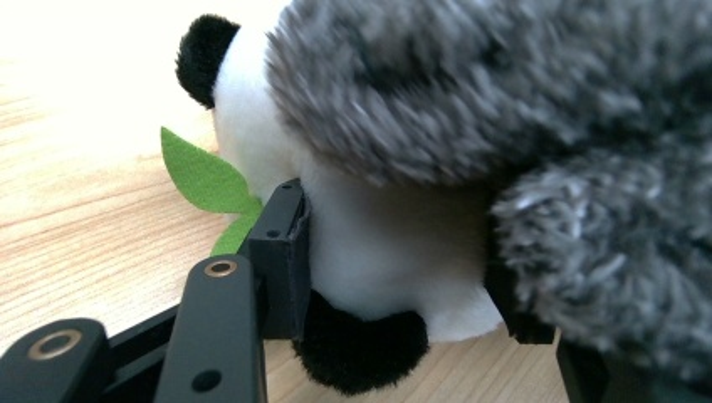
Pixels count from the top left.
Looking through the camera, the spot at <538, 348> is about 6.5 inches away.
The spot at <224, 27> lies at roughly 4.3 inches from the camera.
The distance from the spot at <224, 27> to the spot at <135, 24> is 5.4 inches.
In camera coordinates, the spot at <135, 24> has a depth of 8.1 inches.
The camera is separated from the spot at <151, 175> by 6.2 inches.
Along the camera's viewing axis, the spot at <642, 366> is 2.0 inches out.
